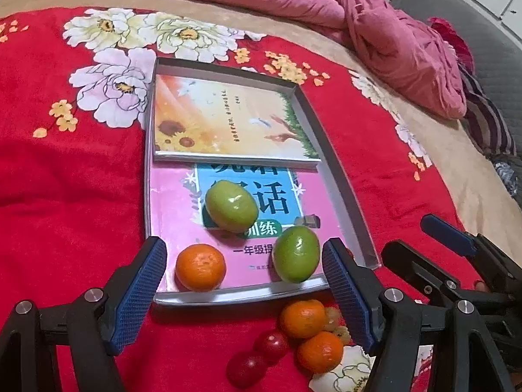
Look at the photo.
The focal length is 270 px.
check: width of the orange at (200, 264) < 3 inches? yes
